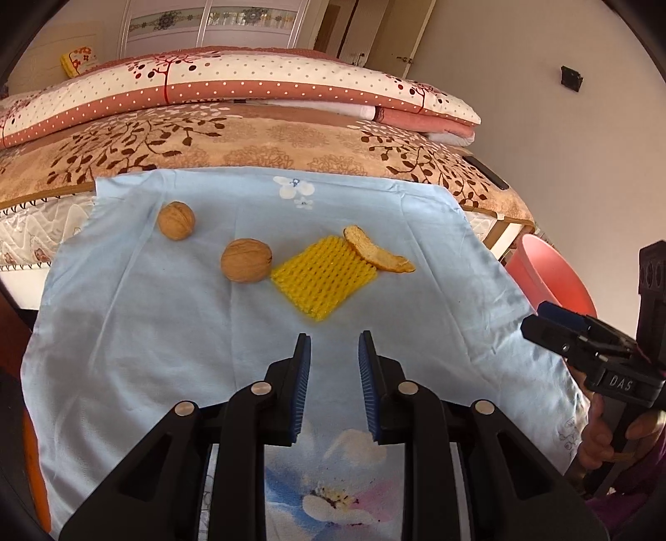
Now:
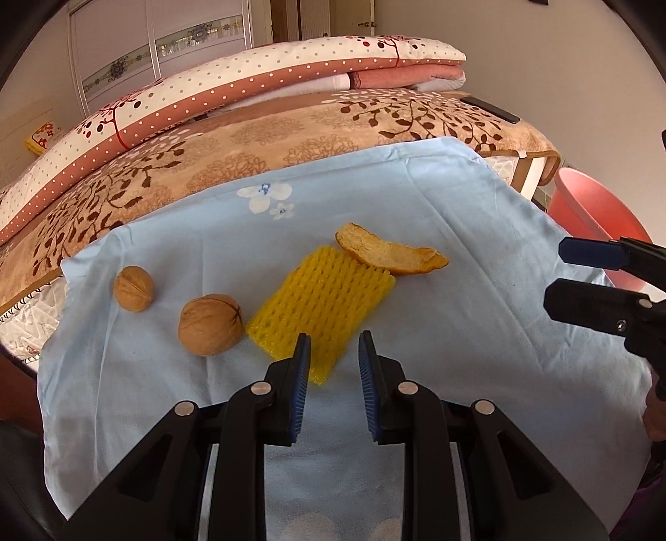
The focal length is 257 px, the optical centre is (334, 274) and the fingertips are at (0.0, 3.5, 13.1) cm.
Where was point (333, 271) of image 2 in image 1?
[338, 253]
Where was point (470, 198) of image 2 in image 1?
[443, 236]
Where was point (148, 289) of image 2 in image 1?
[192, 224]
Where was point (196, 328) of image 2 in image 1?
[243, 256]
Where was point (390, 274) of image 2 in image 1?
[375, 269]
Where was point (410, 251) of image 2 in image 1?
[390, 256]
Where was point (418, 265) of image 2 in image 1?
[394, 266]
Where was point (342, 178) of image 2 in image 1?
[352, 194]
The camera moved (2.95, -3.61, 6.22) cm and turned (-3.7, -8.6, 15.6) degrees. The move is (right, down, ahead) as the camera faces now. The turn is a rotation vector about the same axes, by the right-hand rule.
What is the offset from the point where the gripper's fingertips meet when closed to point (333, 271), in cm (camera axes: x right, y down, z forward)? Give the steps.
Same point in image 1: (338, 253)
Lens distortion: small
With the camera's turn undone = (338, 253) rotated by (3.7, 8.6, -15.6) degrees = (368, 230)
Parallax in y = 230 - 271 = -41 px
Pixels from centre = 230 - 274 = -44 px
Depth = (focal length * move down - pixels from centre * move ahead) / parallax = (257 * (-3.61) - (-44) * 6.22) / (-41) = (-927.77 - (-273.68)) / (-41) = -654.09 / (-41) = 16.0 cm
Right of the camera = (x - centre x) * depth / focal length = (333 - 334) * 16.0 / 257 = -0.1 cm
Down from the camera = (y - centre y) * depth / focal length = (271 - 274) * 16.0 / 257 = -0.2 cm
From the fingertips = (right, down, depth) - fingertips = (-0.1, -0.2, 16.0) - (0.0, 3.5, 13.1) = (-0.1, -3.7, 2.9) cm
If I closed now, would that point be between the fingertips? no
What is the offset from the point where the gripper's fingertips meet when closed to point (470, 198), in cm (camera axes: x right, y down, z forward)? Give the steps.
Same point in image 1: (443, 236)
Lens distortion: too large to triangulate
Depth: about 22.9 cm
Right of the camera: about 14.1 cm
Down from the camera: about -7.8 cm
From the fingertips = (right, down, depth) - fingertips = (14.1, -7.8, 22.9) - (0.0, 3.5, 13.1) = (14.1, -11.3, 9.8) cm
If I closed now, would that point be between the fingertips? no
